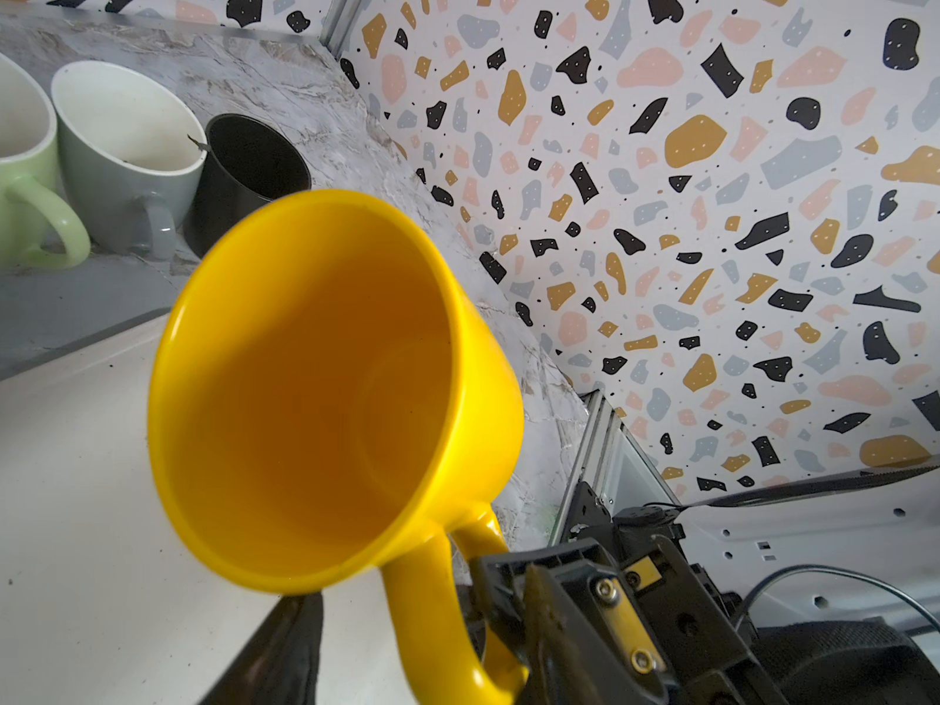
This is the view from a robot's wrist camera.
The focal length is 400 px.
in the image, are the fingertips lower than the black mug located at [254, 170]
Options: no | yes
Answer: yes
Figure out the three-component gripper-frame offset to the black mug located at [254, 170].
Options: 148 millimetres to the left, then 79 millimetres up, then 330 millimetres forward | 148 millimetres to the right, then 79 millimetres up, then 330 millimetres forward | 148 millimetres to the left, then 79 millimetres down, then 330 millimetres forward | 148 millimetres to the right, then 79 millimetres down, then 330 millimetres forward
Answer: 148 millimetres to the left, then 79 millimetres up, then 330 millimetres forward
